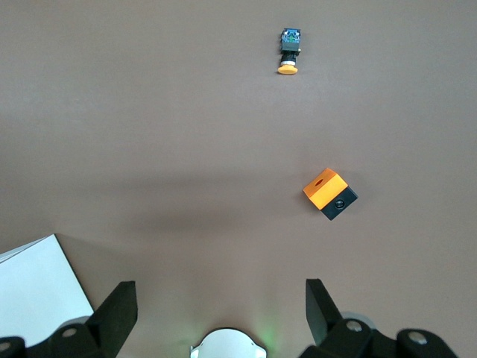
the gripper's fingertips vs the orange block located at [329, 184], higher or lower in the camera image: lower
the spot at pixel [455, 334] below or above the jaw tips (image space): below
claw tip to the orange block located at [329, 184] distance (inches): 17.1
